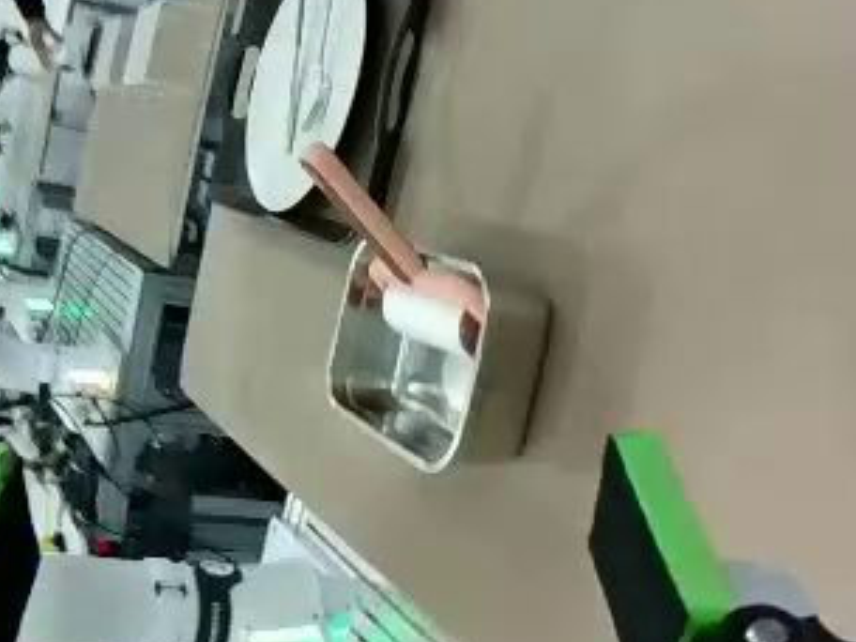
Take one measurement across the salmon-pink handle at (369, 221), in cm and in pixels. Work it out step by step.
Physical size ≈ 10.6 cm
Edges: (307, 147), (415, 277)
Apparent size = √((415 - 307)² + (277 - 147)²) = 169 px
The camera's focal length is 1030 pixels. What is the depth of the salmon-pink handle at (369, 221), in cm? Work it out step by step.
Depth = focal length · physical size / apparent size = 1030 · 10.6 / 169 = 64.6 cm
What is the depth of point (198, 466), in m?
2.594
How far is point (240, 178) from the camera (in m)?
1.116
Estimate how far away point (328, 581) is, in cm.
106.4
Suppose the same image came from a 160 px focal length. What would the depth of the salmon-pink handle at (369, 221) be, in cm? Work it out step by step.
Depth = focal length · physical size / apparent size = 160 · 10.6 / 169 = 10.0 cm
